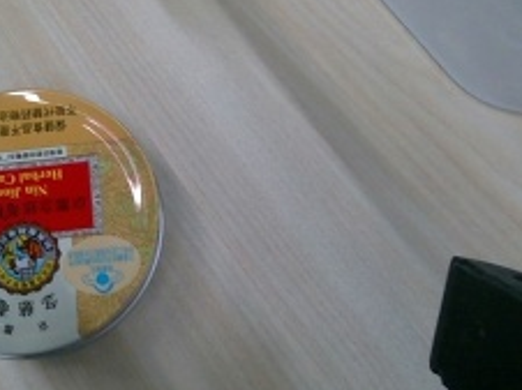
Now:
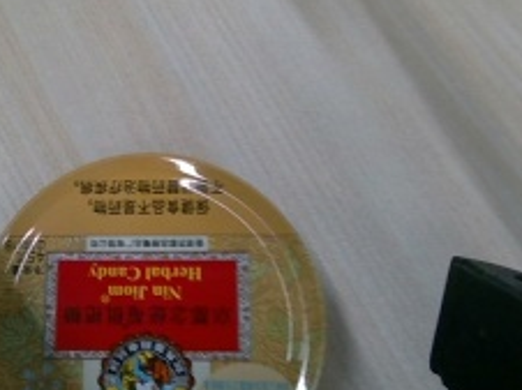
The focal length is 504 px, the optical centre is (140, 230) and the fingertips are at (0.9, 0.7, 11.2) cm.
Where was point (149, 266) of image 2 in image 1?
[22, 172]
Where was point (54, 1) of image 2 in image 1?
out of view
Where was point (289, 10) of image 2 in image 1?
out of view
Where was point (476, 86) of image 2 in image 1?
[289, 29]
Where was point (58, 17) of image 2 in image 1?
out of view
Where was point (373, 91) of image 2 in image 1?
[209, 40]
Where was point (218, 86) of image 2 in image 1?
[85, 47]
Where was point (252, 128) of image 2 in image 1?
[114, 75]
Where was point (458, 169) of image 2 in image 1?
[278, 92]
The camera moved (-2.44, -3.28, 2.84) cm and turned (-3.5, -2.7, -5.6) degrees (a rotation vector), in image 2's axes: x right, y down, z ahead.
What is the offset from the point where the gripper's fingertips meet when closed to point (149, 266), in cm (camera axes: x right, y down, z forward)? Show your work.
Match in image 1: (22, 172)
Lens distortion: small
Corrected for the turn = (22, 172) rotated by (3.5, 2.7, 5.6) degrees = (53, 131)
Parallax in y = 131 - 266 = -135 px
Pixels from centre = 131 - 230 = -99 px
Depth = (focal length * move down - pixels from centre * move ahead) / parallax = (504 * (-3.28) - (-99) * 2.84) / (-135) = (-1653.12 - (-281.16)) / (-135) = -1371.96 / (-135) = 10.2 cm
Right of the camera = (x - centre x) * depth / focal length = (149 - 140) * 10.2 / 504 = 0.2 cm
Down from the camera = (y - centre y) * depth / focal length = (266 - 230) * 10.2 / 504 = 0.7 cm
From the fingertips = (right, down, depth) - fingertips = (0.2, 0.7, 10.2) - (0.9, 0.7, 11.2) = (-0.7, 0.0, -1.0) cm
Is that point where the fingertips would close? yes
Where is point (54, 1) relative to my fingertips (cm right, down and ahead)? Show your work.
Match in image 1: out of view, so can't triangulate
Estimated depth ≈ 13.9 cm
Right of the camera = (x - centre x) * depth / focal length = (54 - 140) * 13.9 / 504 = -2.4 cm
Down from the camera = (y - centre y) * depth / focal length = (1 - 230) * 13.9 / 504 = -6.3 cm
From the fingertips = (right, down, depth) - fingertips = (-2.4, -6.3, 13.9) - (0.9, 0.7, 11.2) = (-3.3, -7.0, 2.7) cm
Is that point where the fingertips would close? no
